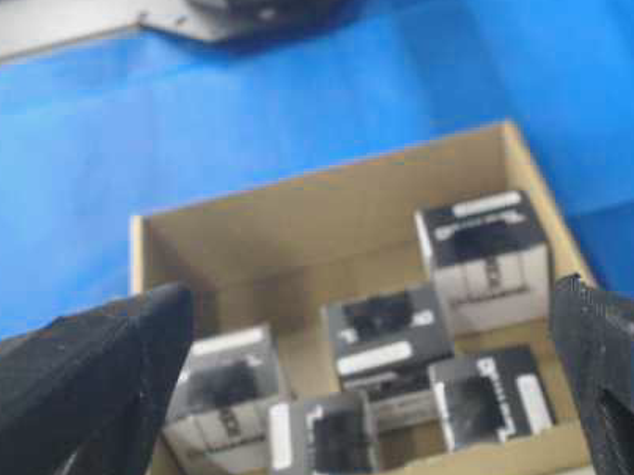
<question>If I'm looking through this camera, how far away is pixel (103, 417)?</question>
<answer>12.8 cm.</answer>
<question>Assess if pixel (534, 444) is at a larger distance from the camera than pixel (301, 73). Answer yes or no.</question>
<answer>No.</answer>
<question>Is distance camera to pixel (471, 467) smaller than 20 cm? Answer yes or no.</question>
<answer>No.</answer>
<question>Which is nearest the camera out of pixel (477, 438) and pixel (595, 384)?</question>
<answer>Pixel (595, 384).</answer>
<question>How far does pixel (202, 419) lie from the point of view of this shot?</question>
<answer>47.9 cm.</answer>
